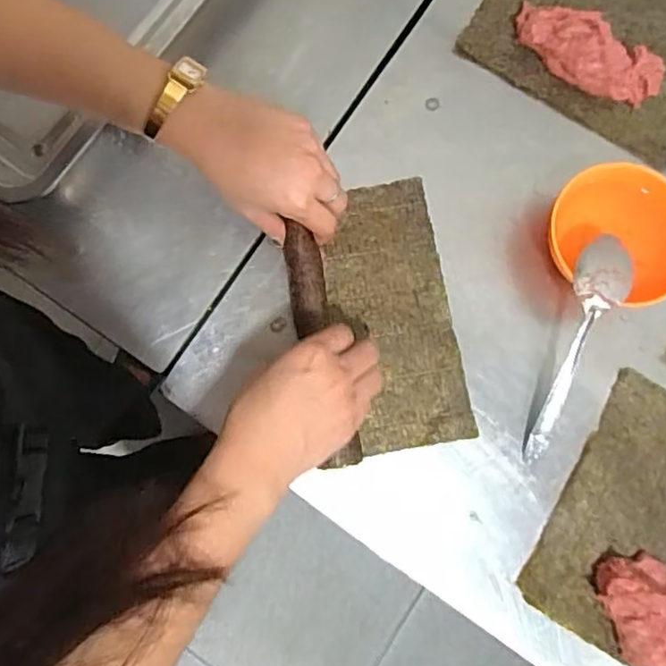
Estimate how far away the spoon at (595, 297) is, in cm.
45.3
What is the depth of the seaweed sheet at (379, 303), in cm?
46.5
